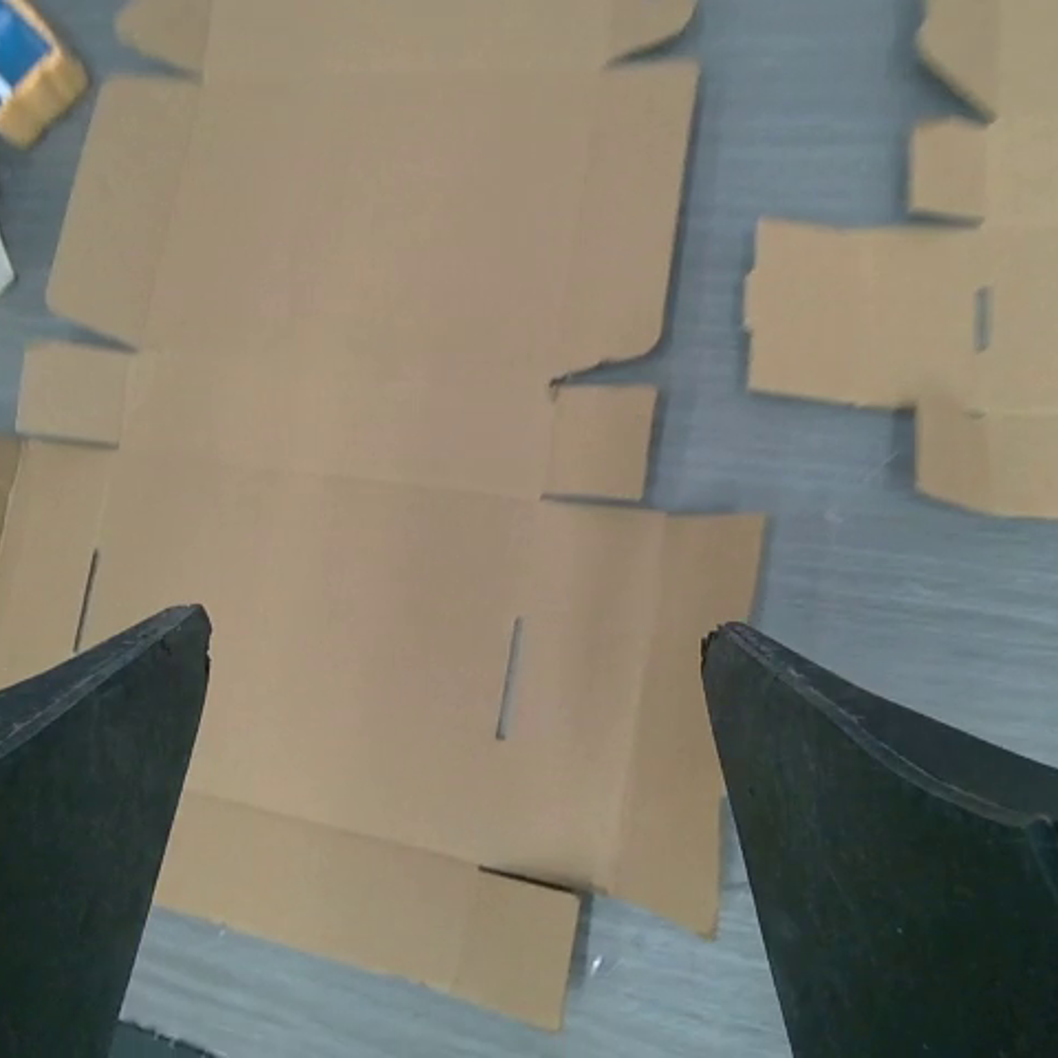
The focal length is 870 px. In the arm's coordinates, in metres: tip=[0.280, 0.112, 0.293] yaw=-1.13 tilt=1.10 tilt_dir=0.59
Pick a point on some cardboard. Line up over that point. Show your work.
Cardboard: pixel (355, 241)
Where the gripper would land: (631, 680)
Gap right in the picture ≈ -0.145 m
Gap up in the picture ≈ 0.245 m
Picture right, in the arm's axes = (cos(yaw), sin(yaw)) = (cos(-1.13), sin(-1.13)) = (0.427, -0.904)
Picture up, in the arm's axes = (-sin(yaw), cos(yaw)) = (0.904, 0.427)
Move = gap right * picture right + gap up * picture up = -0.145 * (0.427, -0.904) + 0.245 * (0.904, 0.427) = (0.160, 0.236) m
Goal = tip + move = (0.280, 0.112) + (0.160, 0.236) = (0.440, 0.348) m
Length of the move = sqrt(0.160^2 + 0.236^2) = 0.285 m
Already lined up (within 0.02 m)? 0.285 >= 0.02, so no
